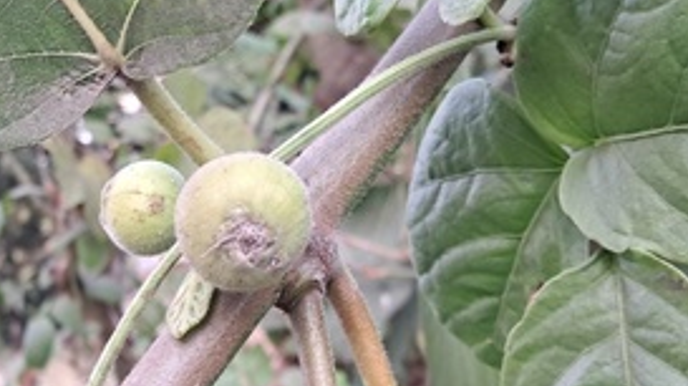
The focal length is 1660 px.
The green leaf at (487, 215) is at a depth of 0.349 m.
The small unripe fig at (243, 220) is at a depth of 0.263 m.
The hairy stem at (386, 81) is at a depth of 0.303 m.
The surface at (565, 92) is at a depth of 0.311 m.
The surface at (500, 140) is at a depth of 0.341 m.
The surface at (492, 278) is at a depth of 0.353 m.
